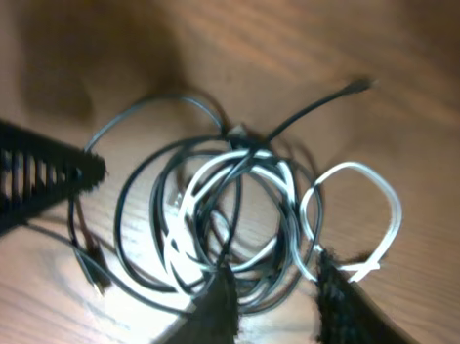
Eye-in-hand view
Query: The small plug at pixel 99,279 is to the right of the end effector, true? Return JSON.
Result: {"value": false}
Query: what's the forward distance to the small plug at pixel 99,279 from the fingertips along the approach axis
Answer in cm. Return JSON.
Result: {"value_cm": 14.3}
